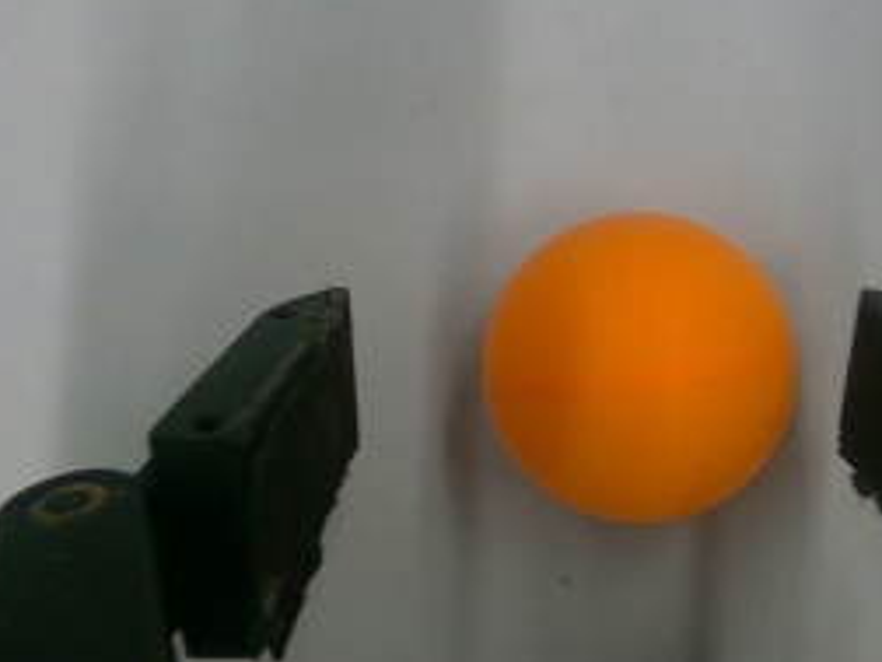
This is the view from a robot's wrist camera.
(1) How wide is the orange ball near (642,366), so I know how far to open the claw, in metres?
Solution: 0.038 metres.
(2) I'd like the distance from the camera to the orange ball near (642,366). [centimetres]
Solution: 8.7 centimetres.
